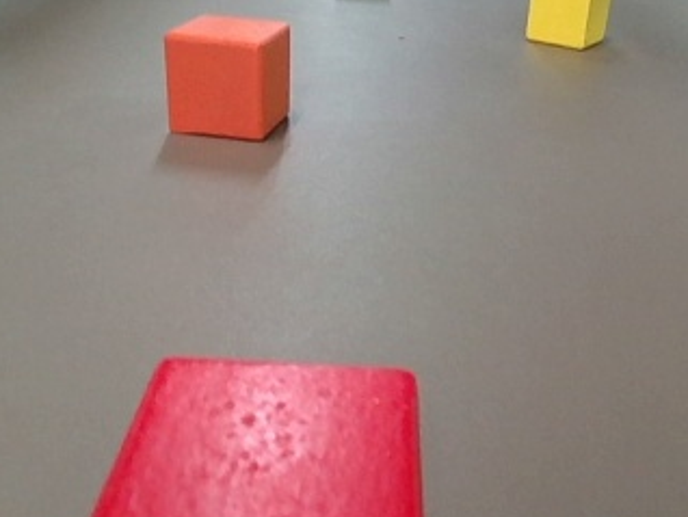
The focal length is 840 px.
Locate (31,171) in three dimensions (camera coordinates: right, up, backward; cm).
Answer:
(-13.5, 3.8, -36.8)

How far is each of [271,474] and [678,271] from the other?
222mm

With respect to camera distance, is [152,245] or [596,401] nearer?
[596,401]

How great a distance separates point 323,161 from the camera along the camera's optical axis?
0.394 metres

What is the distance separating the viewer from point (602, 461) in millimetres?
212

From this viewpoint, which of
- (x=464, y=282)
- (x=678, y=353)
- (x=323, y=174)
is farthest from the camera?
(x=323, y=174)

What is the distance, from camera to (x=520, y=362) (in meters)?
0.251

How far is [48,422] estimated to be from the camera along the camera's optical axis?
0.219 meters

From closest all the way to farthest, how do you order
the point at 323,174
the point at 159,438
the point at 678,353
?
the point at 159,438 < the point at 678,353 < the point at 323,174

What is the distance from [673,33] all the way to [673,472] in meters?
0.593

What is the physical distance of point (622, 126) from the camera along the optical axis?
46.5cm

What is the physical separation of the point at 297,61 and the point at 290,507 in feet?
1.513

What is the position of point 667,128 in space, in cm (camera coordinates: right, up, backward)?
(18.3, 7.4, -46.4)

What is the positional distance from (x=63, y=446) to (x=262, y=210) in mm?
150

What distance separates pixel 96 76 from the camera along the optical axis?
504mm

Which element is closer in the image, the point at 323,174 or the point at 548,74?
the point at 323,174

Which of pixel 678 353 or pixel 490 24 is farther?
pixel 490 24

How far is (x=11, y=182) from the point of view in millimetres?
357

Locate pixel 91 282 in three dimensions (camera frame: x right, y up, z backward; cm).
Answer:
(-8.4, -0.8, -28.5)

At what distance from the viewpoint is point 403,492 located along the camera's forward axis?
0.133 m

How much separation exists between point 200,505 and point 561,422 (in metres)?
0.126

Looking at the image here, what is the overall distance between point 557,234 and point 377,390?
0.199m

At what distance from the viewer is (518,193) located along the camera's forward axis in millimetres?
369
